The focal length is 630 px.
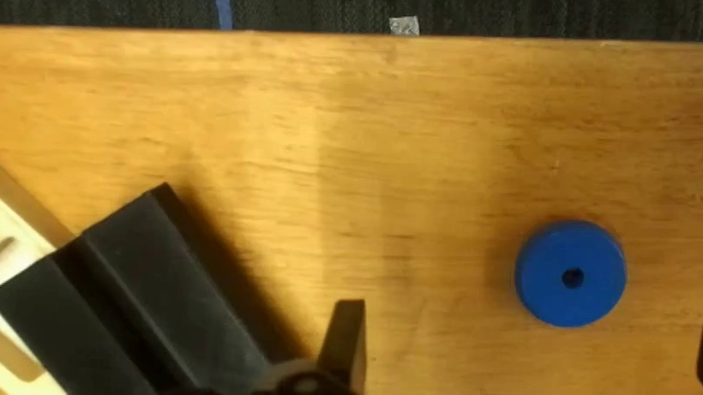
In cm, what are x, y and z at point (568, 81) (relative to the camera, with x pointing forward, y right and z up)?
(20.3, 7.1, 3.8)

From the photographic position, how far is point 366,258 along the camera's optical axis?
22.5cm

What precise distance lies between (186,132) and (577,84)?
13.1 cm

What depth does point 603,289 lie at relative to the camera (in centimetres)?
20.8

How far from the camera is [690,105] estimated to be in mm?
201

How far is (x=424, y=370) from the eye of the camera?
23.4 centimetres

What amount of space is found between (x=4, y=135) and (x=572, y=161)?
191 millimetres

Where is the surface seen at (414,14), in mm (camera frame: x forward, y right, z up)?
(1100, 110, 315)

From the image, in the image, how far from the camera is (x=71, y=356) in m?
0.21

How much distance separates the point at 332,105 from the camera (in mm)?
213

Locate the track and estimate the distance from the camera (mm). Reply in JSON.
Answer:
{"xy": [148, 306], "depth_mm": 204}

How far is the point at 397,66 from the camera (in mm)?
208

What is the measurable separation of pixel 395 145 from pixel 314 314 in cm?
7.0

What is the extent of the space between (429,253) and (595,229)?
5.8 centimetres

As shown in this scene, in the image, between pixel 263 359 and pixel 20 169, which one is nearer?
pixel 263 359

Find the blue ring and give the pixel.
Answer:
(572, 303)

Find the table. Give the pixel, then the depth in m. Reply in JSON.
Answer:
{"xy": [416, 126], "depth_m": 0.212}

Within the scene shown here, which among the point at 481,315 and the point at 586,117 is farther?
the point at 481,315

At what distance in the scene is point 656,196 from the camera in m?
0.21
